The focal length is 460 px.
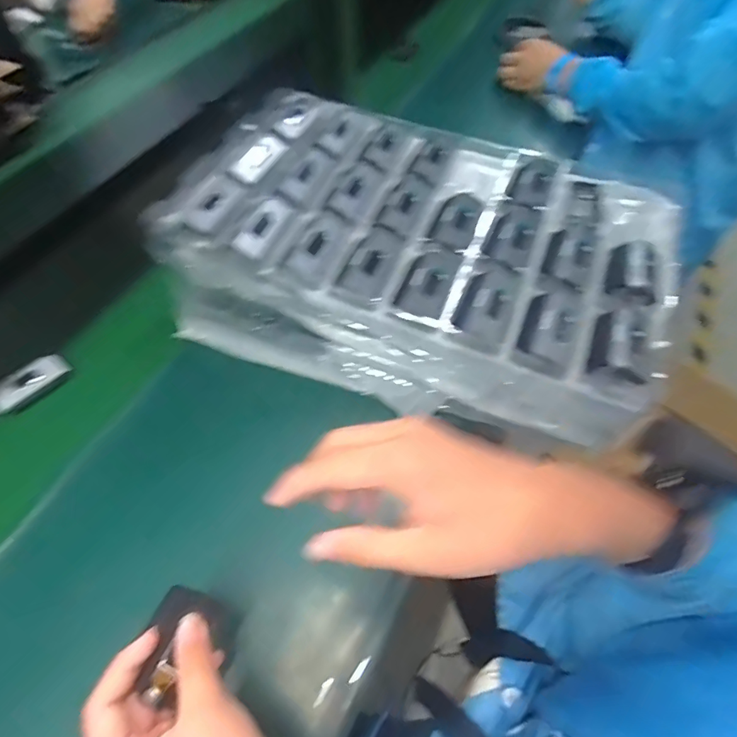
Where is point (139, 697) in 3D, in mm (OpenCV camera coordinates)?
(-151, 217, 303)

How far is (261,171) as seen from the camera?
511mm

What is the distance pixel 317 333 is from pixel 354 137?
23.8 centimetres

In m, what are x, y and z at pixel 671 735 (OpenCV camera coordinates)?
(0.160, 0.193, 0.242)

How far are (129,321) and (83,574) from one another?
280 mm

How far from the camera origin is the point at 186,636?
0.32 metres

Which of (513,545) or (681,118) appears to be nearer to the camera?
(513,545)

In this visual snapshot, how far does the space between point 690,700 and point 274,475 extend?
0.42m

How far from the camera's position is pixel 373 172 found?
1.657 feet

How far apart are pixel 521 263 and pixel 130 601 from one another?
0.53m

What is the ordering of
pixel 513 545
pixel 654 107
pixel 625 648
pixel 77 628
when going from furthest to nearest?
1. pixel 654 107
2. pixel 77 628
3. pixel 625 648
4. pixel 513 545

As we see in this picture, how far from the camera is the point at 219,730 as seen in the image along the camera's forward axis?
0.929 feet

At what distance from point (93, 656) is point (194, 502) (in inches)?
6.50

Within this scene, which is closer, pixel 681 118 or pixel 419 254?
pixel 419 254

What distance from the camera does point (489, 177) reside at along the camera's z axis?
0.53 metres

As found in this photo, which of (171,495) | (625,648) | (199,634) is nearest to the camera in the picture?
(199,634)

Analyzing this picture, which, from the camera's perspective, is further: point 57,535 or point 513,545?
point 57,535

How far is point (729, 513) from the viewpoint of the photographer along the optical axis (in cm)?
28.6

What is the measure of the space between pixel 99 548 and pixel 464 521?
0.42 m

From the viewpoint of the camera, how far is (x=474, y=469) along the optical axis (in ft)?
0.85

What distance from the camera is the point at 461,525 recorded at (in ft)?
0.81

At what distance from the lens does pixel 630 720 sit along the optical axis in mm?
273

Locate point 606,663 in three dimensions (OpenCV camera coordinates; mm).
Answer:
(191, 237, 368)
